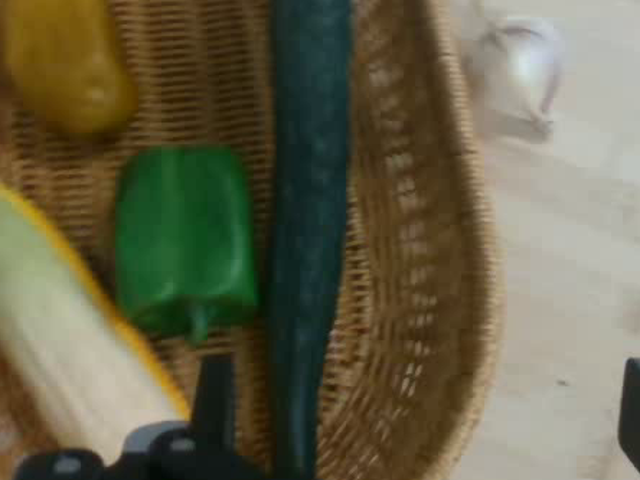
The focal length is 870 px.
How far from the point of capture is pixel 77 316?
0.37m

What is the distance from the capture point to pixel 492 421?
426 millimetres

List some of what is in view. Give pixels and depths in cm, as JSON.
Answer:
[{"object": "long dark green cucumber", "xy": [309, 154], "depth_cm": 35.3}, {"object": "yellowish-brown potato", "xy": [64, 43], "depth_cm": 39.5}, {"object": "green bell pepper", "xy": [186, 241], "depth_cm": 36.6}]

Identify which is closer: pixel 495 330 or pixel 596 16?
pixel 495 330

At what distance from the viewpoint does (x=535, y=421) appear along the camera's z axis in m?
0.42

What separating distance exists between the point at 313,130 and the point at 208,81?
105mm

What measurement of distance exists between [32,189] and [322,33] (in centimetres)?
17.1

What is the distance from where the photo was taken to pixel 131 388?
1.179 feet

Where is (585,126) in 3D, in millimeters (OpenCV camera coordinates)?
(137, -59, 458)

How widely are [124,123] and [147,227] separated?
0.233ft

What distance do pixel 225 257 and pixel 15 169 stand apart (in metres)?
0.13

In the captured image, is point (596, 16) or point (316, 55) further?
point (596, 16)

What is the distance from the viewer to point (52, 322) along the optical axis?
0.36 meters

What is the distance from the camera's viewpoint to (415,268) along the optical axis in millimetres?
391

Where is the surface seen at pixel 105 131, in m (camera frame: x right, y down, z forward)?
(-0.102, -0.052, 0.410)

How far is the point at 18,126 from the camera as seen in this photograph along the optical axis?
16.85 inches

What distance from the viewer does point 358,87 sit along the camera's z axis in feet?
1.34
